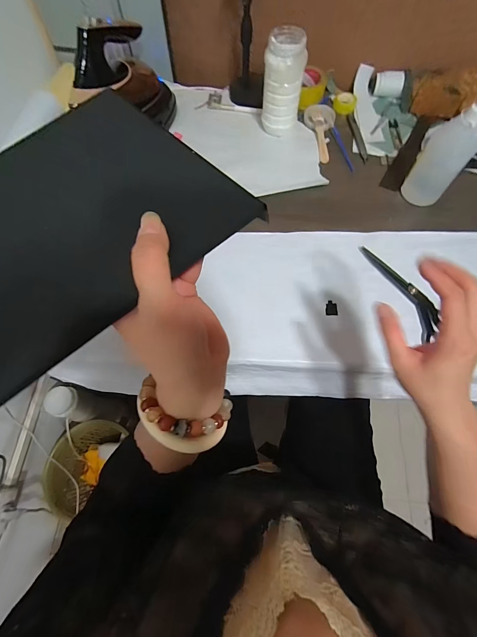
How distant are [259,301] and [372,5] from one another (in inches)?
27.45

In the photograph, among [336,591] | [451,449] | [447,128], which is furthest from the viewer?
[447,128]

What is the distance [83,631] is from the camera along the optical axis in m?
0.175

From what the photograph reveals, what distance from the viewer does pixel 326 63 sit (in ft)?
2.379

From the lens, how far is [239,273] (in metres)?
0.537

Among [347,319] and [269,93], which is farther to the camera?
[269,93]

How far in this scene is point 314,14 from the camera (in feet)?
2.155

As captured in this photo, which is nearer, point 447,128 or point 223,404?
point 223,404

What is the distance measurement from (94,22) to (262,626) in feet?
2.638

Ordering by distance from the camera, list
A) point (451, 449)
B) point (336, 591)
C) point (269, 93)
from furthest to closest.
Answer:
point (269, 93) → point (451, 449) → point (336, 591)

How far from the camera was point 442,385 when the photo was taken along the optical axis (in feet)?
0.923

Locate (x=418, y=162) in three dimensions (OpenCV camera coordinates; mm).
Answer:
(338, -293, 562)

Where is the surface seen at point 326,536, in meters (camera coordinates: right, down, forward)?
(0.076, 0.188, 0.259)

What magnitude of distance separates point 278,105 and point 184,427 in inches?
26.47

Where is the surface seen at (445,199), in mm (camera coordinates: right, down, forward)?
(415, -239, 600)

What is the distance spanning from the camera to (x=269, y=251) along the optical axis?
564mm

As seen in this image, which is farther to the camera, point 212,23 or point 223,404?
point 212,23

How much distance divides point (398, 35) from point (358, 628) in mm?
988

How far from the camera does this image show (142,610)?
0.613 feet

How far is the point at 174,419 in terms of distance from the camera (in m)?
0.219

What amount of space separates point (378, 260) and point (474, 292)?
0.296 meters

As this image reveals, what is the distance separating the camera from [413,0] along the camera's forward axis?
61.8 centimetres

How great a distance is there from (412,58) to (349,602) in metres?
0.981
